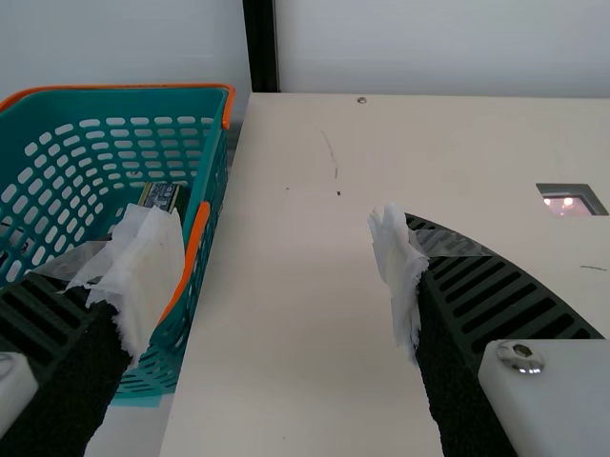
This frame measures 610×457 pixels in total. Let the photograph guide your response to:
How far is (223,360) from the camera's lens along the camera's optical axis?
30.6cm

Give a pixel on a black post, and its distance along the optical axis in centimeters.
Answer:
(259, 49), 54.0 centimeters

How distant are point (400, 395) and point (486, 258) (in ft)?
0.760

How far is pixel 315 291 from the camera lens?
349mm

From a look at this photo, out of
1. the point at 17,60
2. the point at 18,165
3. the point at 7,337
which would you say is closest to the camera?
the point at 7,337

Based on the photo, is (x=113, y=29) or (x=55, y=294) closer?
(x=55, y=294)

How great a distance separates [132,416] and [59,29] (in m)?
0.573

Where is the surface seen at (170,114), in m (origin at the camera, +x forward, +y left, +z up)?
(0.523, 0.191, 0.152)

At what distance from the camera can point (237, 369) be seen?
0.301 meters

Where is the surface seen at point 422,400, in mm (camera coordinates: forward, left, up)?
(284, -90, -137)

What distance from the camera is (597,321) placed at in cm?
32.7

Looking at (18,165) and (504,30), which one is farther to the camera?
(504,30)

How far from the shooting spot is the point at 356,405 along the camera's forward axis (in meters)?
0.283

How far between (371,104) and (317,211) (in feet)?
0.763

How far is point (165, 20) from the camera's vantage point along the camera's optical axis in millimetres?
558

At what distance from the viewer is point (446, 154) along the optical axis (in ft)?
1.560

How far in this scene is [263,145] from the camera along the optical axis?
493mm

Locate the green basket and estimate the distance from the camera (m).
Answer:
(212, 143), 0.385 m

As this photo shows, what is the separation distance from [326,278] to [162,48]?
473mm
